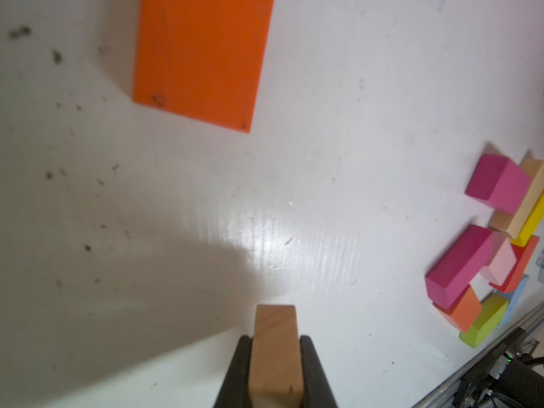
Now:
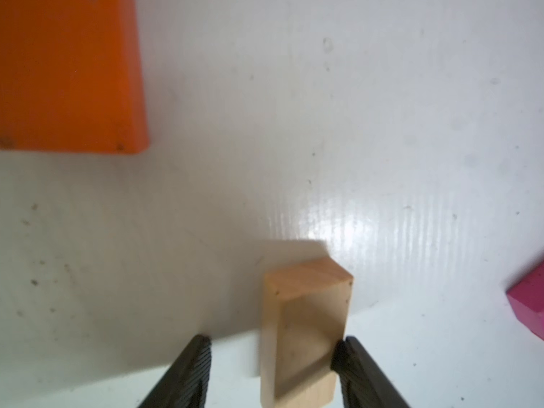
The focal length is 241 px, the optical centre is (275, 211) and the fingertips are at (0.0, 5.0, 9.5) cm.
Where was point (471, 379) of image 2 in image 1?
[398, 346]
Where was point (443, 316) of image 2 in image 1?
[391, 294]
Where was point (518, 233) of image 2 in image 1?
[435, 234]
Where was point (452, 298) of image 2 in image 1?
[397, 280]
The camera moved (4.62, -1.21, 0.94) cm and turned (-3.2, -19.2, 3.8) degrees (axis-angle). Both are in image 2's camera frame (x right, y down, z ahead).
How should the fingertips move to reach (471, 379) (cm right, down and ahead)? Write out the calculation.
In image 1: (398, 346)
Lens distortion: small
Without the rotation = (398, 346) rotated by (3.2, 19.2, -3.8) degrees = (531, 351)
Shift in x = 531 - 471 = 60 px
Pixels from centre = 531 - 275 = 256 px
Depth = (focal length * move right - pixels from centre * move ahead) / shift = (241 * 4.62 - 256 * 0.94) / 60 = (1113.42 - 240.64) / 60 = 872.78 / 60 = 14.5 cm
Right of the camera: about 11.9 cm
Down from the camera: about 9.5 cm
Offset = (right, down, depth) - fingertips = (11.9, 9.5, 14.5) - (0.0, 5.0, 9.5) = (11.9, 4.5, 5.0) cm
Between the fingers? no
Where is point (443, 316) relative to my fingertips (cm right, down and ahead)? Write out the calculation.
In image 1: (391, 294)
Lens distortion: small
Without the rotation = (391, 294) rotated by (3.2, 19.2, -3.8) degrees = (518, 287)
Shift in x = 518 - 443 = 75 px
Pixels from centre = 518 - 275 = 243 px
Depth = (focal length * move right - pixels from centre * move ahead) / shift = (241 * 4.62 - 243 * 0.94) / 75 = (1113.42 - 228.42) / 75 = 885 / 75 = 11.8 cm
Right of the camera: about 8.3 cm
Down from the camera: about 4.8 cm
Offset = (right, down, depth) - fingertips = (8.3, 4.8, 11.8) - (0.0, 5.0, 9.5) = (8.3, -0.2, 2.3) cm
Between the fingers? no
